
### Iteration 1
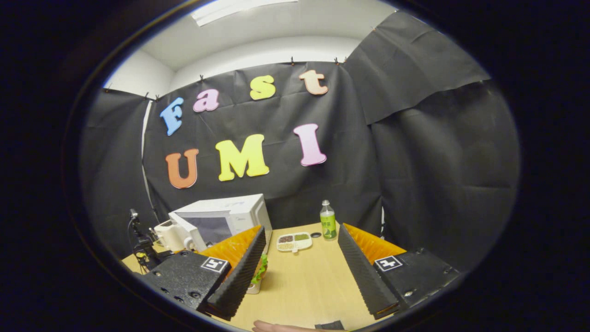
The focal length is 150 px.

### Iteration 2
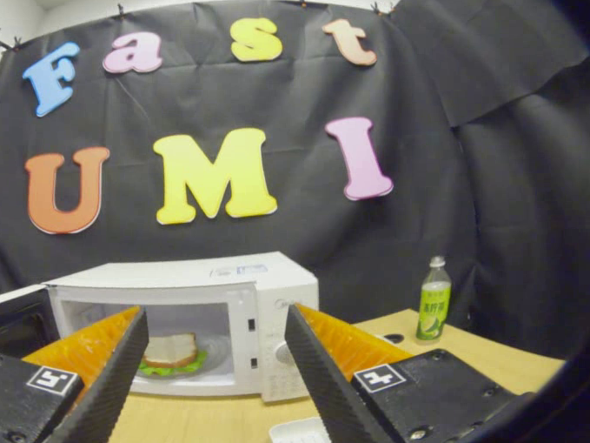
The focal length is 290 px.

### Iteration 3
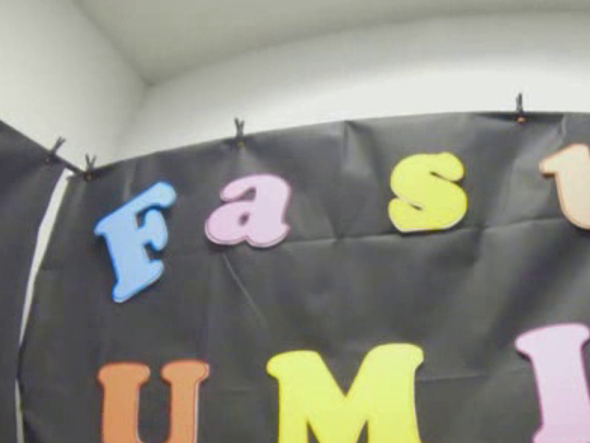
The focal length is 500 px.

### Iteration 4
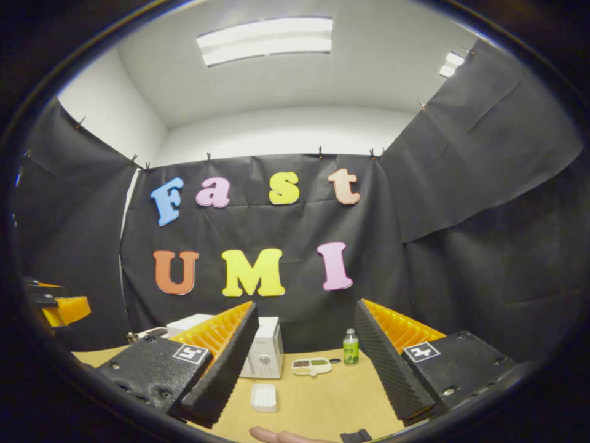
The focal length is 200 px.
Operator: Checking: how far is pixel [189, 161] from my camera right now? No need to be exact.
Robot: 49 inches
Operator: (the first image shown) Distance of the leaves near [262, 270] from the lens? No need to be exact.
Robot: 12 inches
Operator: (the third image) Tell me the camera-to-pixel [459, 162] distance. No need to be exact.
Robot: 47 inches
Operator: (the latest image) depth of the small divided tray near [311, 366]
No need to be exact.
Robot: 24 inches
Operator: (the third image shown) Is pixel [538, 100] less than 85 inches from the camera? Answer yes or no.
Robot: yes
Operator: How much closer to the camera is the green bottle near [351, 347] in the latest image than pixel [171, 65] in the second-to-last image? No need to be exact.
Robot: 80 inches
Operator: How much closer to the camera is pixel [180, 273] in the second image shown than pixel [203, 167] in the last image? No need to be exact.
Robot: 30 inches
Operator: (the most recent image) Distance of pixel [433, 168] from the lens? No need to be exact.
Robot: 30 inches
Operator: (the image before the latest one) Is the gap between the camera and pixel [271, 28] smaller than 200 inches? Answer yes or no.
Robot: yes
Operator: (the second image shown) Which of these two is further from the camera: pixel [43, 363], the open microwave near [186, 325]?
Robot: the open microwave near [186, 325]
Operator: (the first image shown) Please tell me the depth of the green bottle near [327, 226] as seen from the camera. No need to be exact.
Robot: 22 inches
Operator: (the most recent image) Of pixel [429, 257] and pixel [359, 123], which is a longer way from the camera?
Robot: pixel [359, 123]
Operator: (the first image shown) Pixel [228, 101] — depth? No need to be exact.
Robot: 36 inches
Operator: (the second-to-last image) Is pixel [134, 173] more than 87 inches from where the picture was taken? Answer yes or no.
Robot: no
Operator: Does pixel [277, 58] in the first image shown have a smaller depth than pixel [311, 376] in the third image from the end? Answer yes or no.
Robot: no
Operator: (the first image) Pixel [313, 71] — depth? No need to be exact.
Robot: 36 inches
